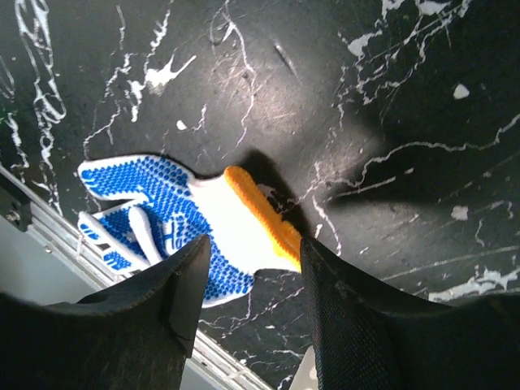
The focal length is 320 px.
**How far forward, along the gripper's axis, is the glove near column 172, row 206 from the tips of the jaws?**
About 4.7 cm

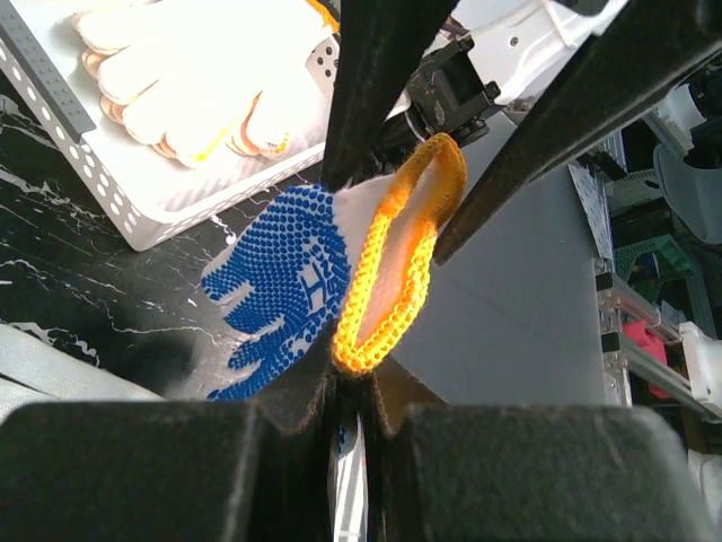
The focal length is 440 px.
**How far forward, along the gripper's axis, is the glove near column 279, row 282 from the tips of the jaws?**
About 4.2 cm

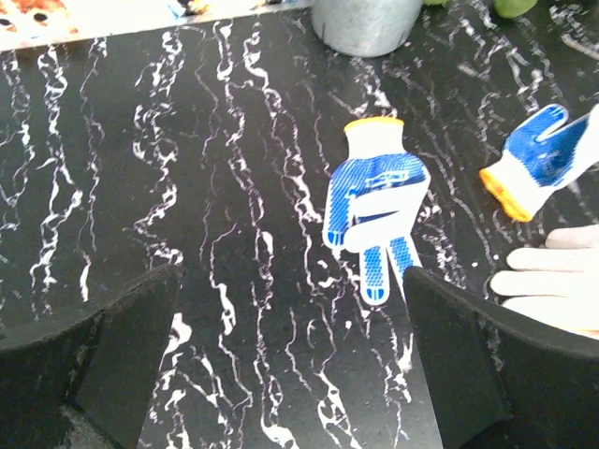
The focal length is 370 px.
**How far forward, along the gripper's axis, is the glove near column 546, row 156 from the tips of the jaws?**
About 26.8 cm

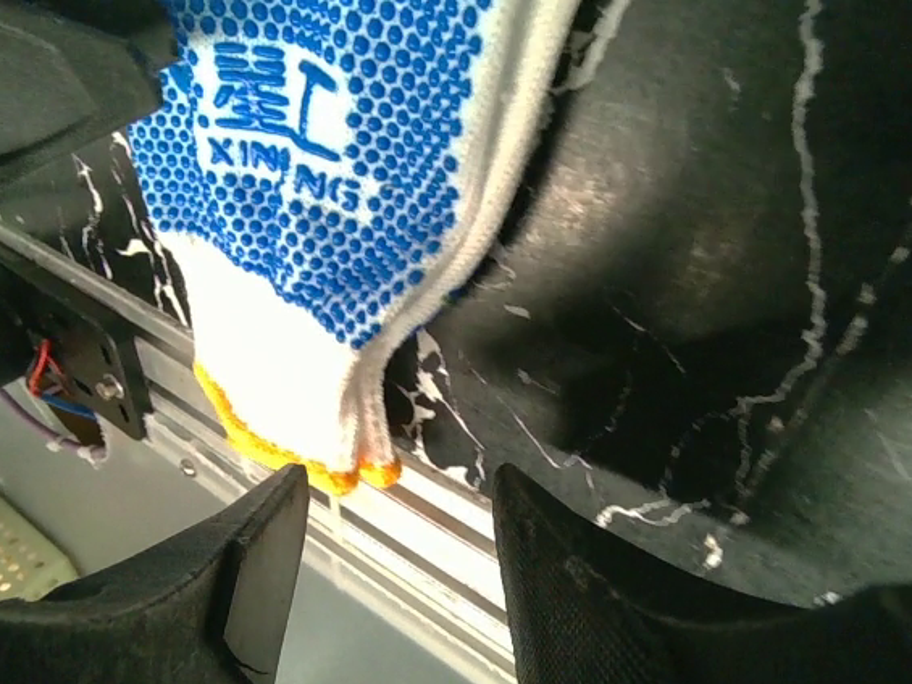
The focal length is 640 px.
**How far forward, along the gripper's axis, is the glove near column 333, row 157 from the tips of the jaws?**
About 4.4 cm

